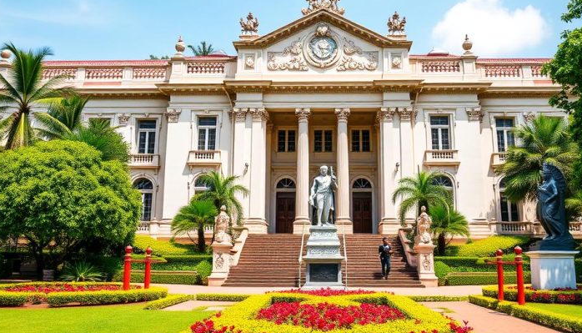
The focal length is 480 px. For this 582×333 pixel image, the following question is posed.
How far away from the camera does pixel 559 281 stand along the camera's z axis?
14.4 m

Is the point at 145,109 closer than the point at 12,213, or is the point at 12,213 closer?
the point at 12,213

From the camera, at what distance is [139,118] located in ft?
110

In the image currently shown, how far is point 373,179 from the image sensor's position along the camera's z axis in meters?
33.4

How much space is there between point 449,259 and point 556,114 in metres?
15.0

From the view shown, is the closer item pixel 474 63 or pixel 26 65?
pixel 26 65

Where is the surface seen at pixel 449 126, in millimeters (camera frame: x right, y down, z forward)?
(10565, -2671, 31456)

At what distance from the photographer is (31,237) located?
869 inches

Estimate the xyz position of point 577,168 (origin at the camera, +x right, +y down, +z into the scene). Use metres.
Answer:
(10.94, 0.06, 17.91)

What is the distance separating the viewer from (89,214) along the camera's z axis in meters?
20.4

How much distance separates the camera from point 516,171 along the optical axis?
26.5 meters

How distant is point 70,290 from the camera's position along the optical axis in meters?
15.8

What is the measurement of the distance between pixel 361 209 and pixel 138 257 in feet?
50.3

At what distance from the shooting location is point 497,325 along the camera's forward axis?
36.0 feet

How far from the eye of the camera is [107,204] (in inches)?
829

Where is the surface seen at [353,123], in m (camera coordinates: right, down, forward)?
(4.45, -3.05, 34.09)

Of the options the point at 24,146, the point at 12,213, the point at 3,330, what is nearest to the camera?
the point at 3,330

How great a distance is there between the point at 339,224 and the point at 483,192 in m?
9.77

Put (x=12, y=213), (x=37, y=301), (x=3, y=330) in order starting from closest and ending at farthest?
(x=3, y=330)
(x=37, y=301)
(x=12, y=213)

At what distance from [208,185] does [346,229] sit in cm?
917

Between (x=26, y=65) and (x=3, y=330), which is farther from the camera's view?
(x=26, y=65)

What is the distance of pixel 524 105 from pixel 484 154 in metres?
4.32

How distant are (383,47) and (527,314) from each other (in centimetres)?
2275
